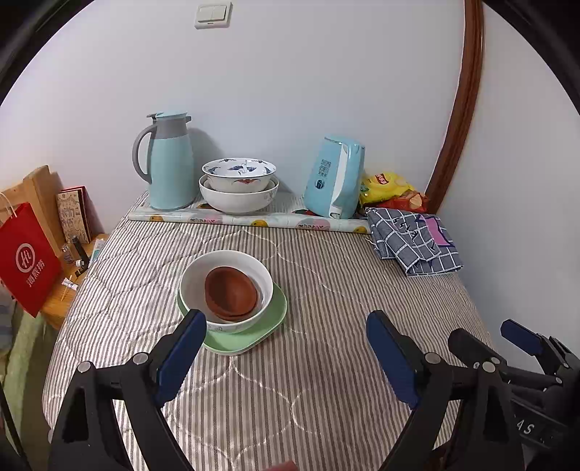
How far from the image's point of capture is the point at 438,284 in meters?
0.45

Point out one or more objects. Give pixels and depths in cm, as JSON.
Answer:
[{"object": "round silver screw", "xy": [140, 358], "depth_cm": 6.8}]

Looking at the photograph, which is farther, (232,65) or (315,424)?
(232,65)

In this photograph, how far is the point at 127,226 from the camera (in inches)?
17.06

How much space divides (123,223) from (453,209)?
1015mm

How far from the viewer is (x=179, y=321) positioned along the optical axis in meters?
0.30

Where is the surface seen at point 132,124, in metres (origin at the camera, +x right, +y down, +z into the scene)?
(-0.443, -0.369, 0.448)

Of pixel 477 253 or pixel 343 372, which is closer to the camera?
pixel 343 372

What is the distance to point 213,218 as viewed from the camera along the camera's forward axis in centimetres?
47.4

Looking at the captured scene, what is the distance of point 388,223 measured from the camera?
478mm

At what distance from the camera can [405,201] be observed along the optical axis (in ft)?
1.82

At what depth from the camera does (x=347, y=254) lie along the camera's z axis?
1.560 feet

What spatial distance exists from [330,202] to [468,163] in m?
0.54

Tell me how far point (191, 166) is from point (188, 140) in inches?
2.69

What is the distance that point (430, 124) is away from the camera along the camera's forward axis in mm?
540

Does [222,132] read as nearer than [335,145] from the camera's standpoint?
No

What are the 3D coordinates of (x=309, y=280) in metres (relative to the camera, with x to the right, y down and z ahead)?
(0.041, 0.052, 0.402)

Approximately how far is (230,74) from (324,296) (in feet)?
1.88
